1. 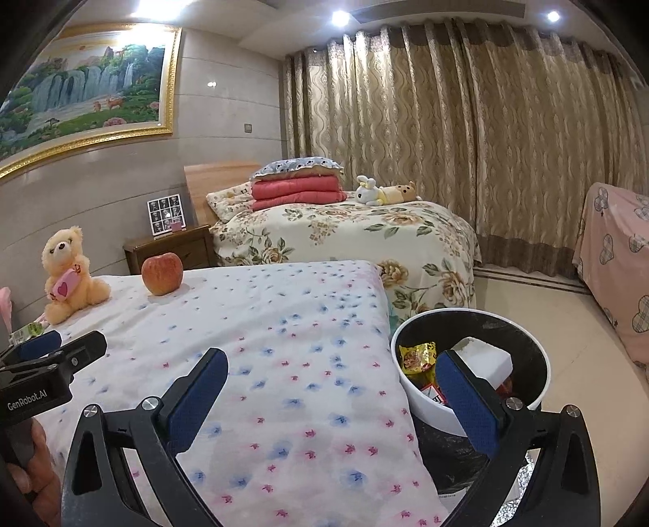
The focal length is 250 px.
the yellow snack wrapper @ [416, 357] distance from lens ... 277 millimetres
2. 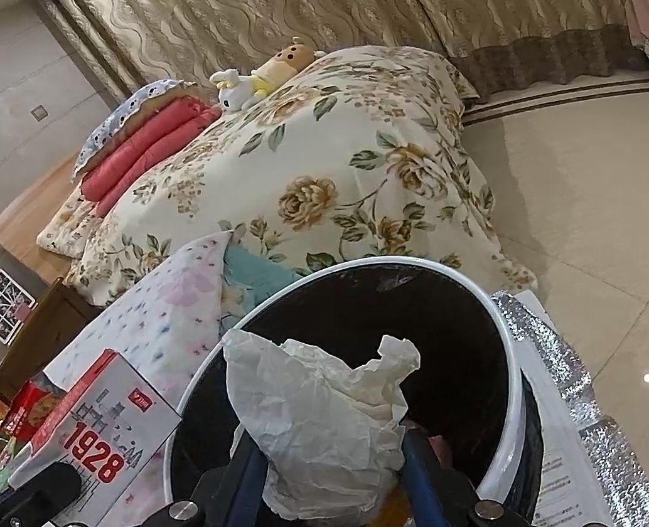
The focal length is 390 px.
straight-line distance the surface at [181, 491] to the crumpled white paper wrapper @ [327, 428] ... 136 millimetres
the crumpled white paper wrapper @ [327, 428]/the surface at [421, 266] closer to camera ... the crumpled white paper wrapper @ [327, 428]
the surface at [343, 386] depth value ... 105 millimetres
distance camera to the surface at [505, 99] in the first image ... 1151 millimetres
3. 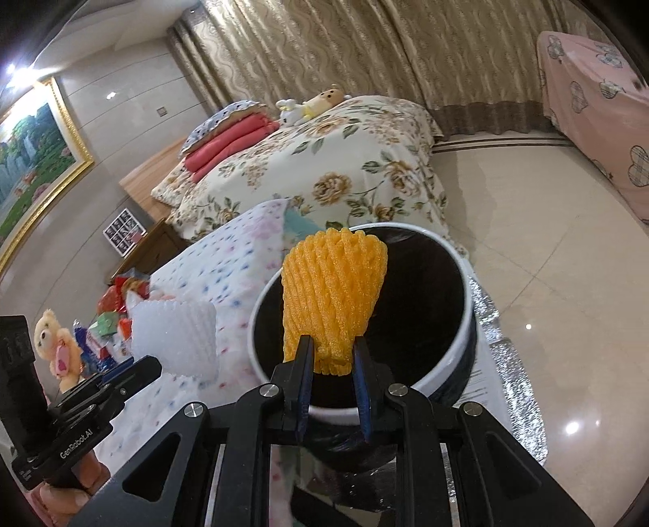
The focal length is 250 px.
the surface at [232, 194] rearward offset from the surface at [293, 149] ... 209 millimetres
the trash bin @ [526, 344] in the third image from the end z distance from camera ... 240 millimetres
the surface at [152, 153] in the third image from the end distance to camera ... 1235 millimetres
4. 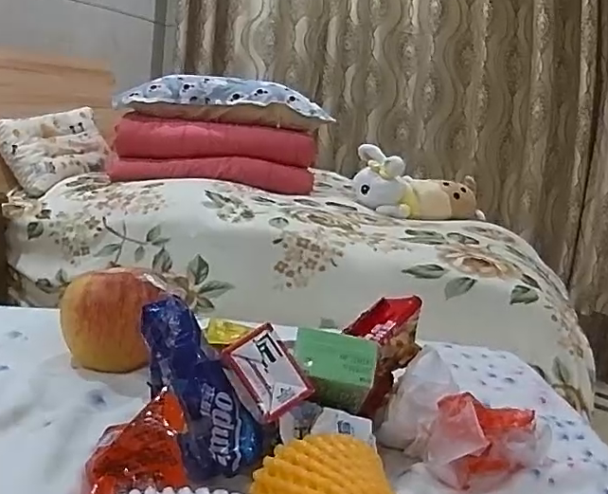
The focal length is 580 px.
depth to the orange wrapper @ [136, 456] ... 257 millimetres
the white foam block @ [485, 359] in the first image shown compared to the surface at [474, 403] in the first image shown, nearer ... the surface at [474, 403] in the first image shown
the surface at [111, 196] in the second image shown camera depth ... 1316 millimetres
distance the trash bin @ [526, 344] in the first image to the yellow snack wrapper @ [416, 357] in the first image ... 154 millimetres
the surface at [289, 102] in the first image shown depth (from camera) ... 2063 millimetres
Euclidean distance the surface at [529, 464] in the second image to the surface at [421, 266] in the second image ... 119 millimetres
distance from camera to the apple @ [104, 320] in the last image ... 398 millimetres
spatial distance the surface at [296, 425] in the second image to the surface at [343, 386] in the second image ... 20 millimetres
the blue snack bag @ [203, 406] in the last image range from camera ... 292 millimetres
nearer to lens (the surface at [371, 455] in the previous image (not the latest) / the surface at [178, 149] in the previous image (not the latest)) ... the surface at [371, 455] in the previous image (not the latest)
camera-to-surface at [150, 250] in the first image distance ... 1098 millimetres
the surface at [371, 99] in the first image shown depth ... 1717 millimetres
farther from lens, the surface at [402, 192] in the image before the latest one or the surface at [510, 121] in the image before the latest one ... the surface at [510, 121] in the image before the latest one
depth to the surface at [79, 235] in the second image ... 1453 millimetres
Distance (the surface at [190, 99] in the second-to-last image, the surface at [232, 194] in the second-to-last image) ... 1705 millimetres
